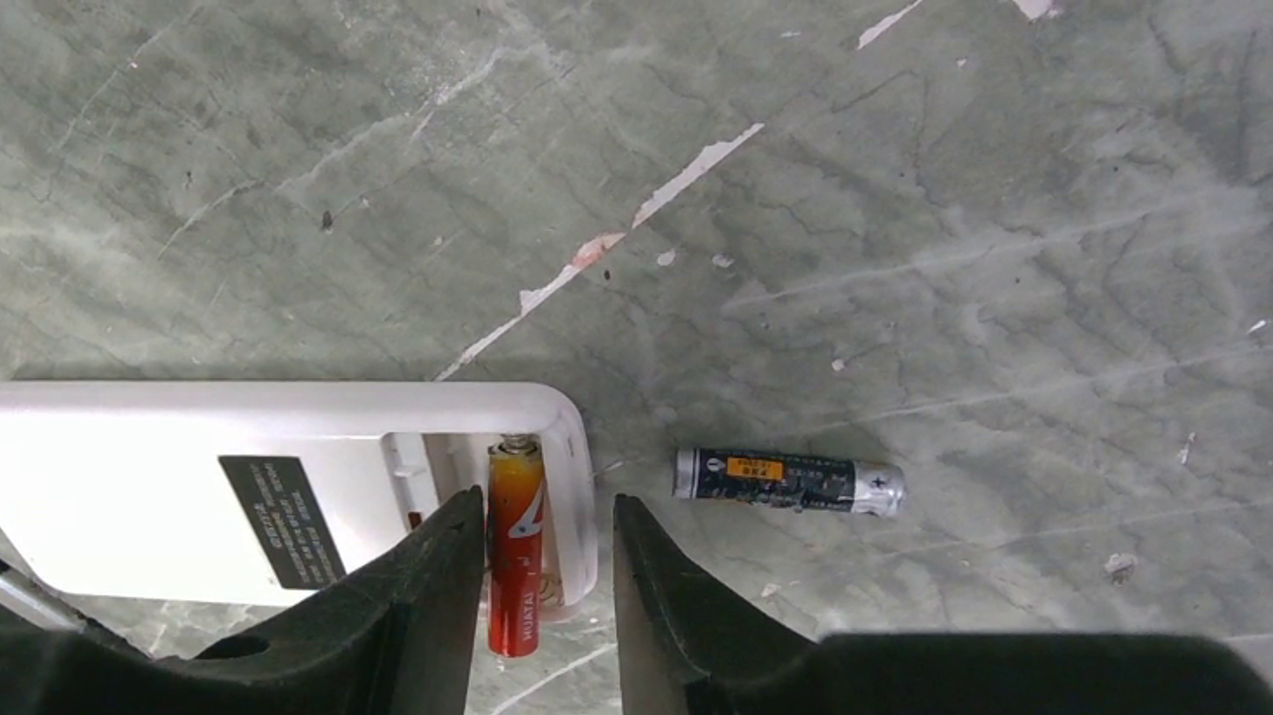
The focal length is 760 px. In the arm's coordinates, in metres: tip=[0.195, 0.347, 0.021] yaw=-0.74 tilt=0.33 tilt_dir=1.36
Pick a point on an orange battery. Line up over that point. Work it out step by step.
Orange battery: pixel (516, 469)
Spot straight below the gripper: (545, 507)
Offset right in the picture ≈ -0.004 m
Offset up in the picture ≈ 0.014 m
Picture right, in the arm's axes = (cos(yaw), sin(yaw)) = (cos(-0.74), sin(-0.74)) = (0.738, -0.674)
Picture up, in the arm's axes = (-sin(yaw), cos(yaw)) = (0.674, 0.738)
Move = offset right · picture right + offset up · picture up = -0.004 · (0.738, -0.674) + 0.014 · (0.674, 0.738) = (0.006, 0.013) m
New position = tip + move = (0.195, 0.347) + (0.006, 0.013) = (0.201, 0.360) m
Length of the move = √(0.006² + 0.013²) = 0.014 m
Lined up already (within 0.02 m)? 0.014 < 0.02, so yes
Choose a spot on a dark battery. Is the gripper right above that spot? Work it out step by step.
Dark battery: pixel (789, 481)
Spot straight below the gripper: (545, 507)
Offset right in the picture ≈ 0.046 m
Offset up in the picture ≈ 0.011 m
Picture right, in the arm's axes = (cos(yaw), sin(yaw)) = (cos(-0.74), sin(-0.74)) = (0.738, -0.674)
Picture up, in the arm's axes = (-sin(yaw), cos(yaw)) = (0.674, 0.738)
Move = offset right · picture right + offset up · picture up = 0.046 · (0.738, -0.674) + 0.011 · (0.674, 0.738) = (0.041, -0.023) m
New position = tip + move = (0.195, 0.347) + (0.041, -0.023) = (0.236, 0.324) m
Length of the move = √(0.041² + (-0.023)²) = 0.047 m
Lined up (within 0.02 m)? 0.047 ≥ 0.02, so no
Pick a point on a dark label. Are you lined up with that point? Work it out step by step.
Dark label: pixel (266, 478)
Spot straight below the gripper: (545, 507)
Offset right in the picture ≈ -0.052 m
Offset up in the picture ≈ 0.008 m
Picture right, in the arm's axes = (cos(yaw), sin(yaw)) = (cos(-0.74), sin(-0.74)) = (0.738, -0.674)
Picture up, in the arm's axes = (-sin(yaw), cos(yaw)) = (0.674, 0.738)
Move = offset right · picture right + offset up · picture up = -0.052 · (0.738, -0.674) + 0.008 · (0.674, 0.738) = (-0.033, 0.041) m
New position = tip + move = (0.195, 0.347) + (-0.033, 0.041) = (0.162, 0.388) m
Length of the move = √((-0.033)² + 0.041²) = 0.053 m
Lined up (within 0.02 m)? 0.053 ≥ 0.02, so no
